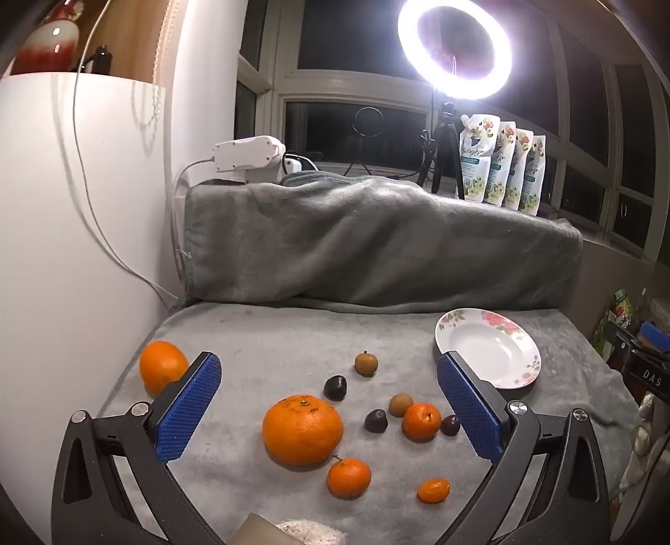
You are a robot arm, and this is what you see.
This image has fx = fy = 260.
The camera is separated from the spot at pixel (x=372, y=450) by 21.0 centimetres.
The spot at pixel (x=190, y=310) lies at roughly 38.4 centimetres from the camera.
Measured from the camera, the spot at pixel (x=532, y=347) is 29.8 centimetres away.
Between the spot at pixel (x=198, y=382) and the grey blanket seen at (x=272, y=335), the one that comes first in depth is the spot at pixel (x=198, y=382).
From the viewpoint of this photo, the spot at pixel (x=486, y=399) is 6.8 centimetres away.
